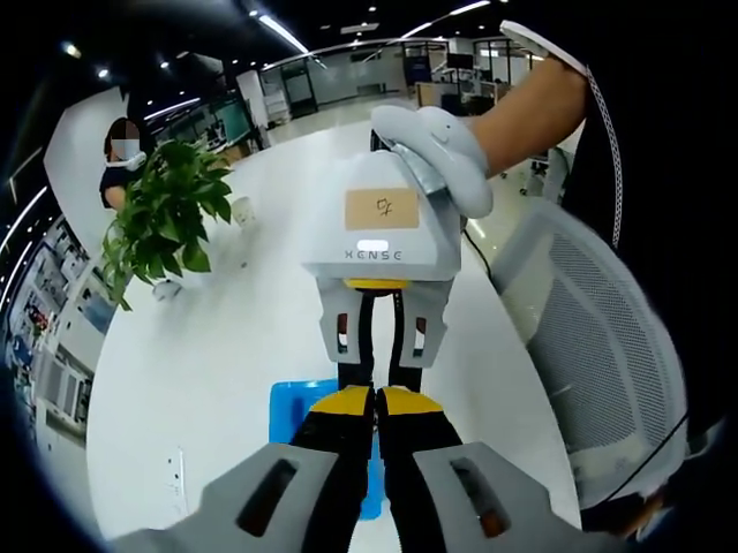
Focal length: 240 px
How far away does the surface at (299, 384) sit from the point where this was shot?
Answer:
264 mm
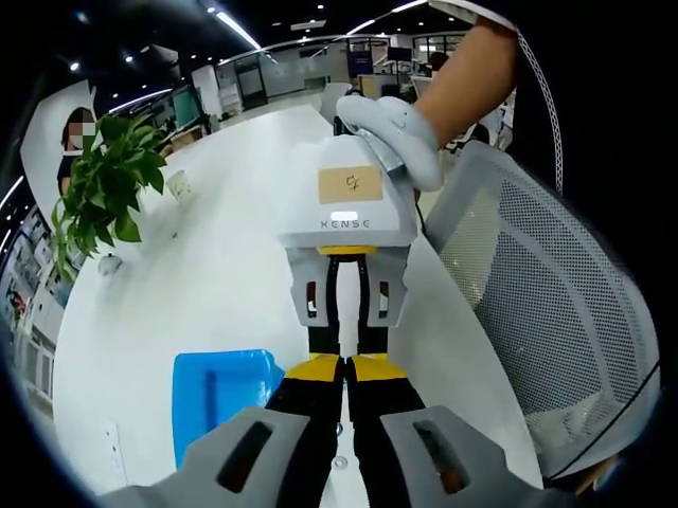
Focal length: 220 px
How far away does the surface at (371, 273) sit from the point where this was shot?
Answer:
152 mm
